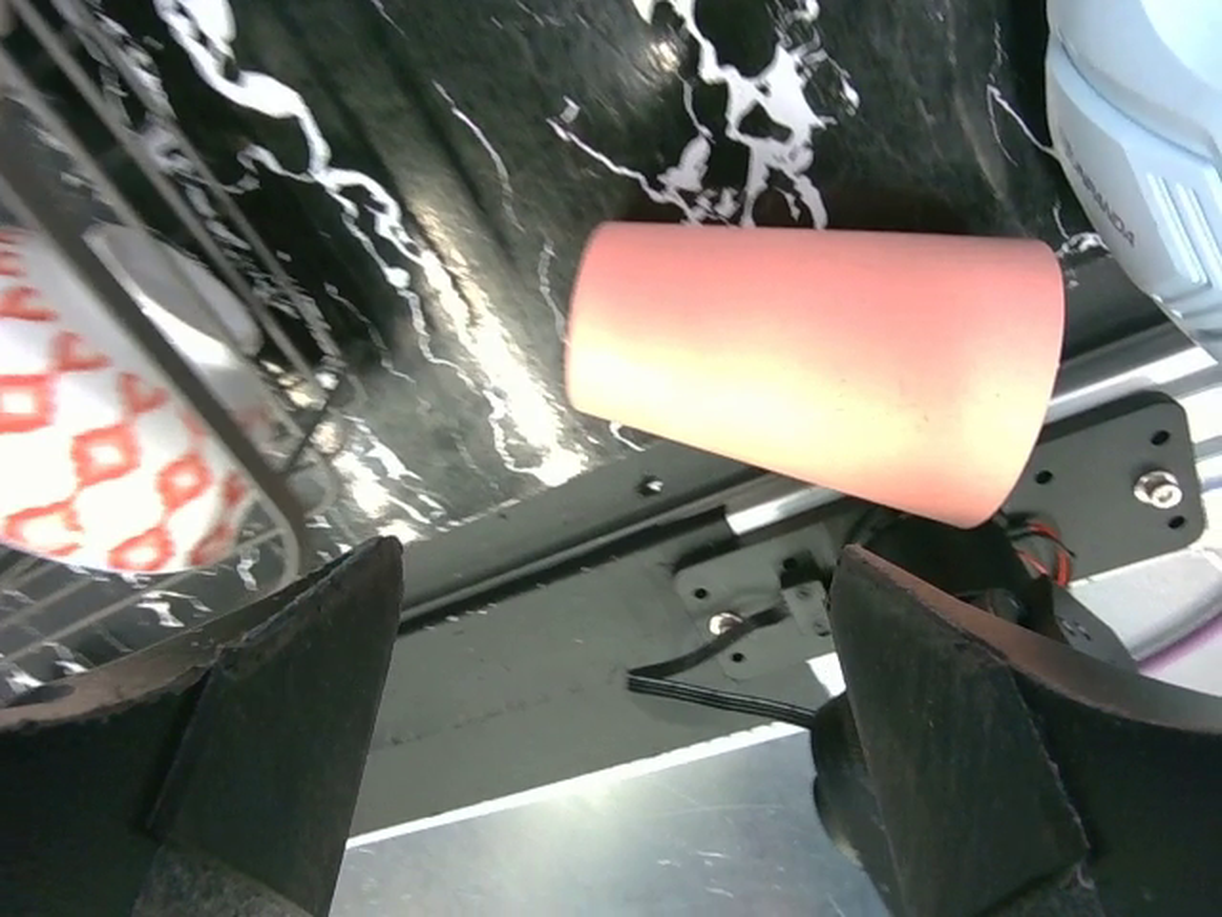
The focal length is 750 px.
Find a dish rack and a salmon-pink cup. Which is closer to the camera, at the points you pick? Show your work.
Dish rack: at (58, 606), depth ≈ 37.8 cm
Salmon-pink cup: at (875, 367), depth ≈ 19.5 cm
Depths: 19.5 < 37.8
Closer: salmon-pink cup
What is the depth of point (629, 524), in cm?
33.0
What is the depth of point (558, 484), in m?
0.313
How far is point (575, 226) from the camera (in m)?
0.260
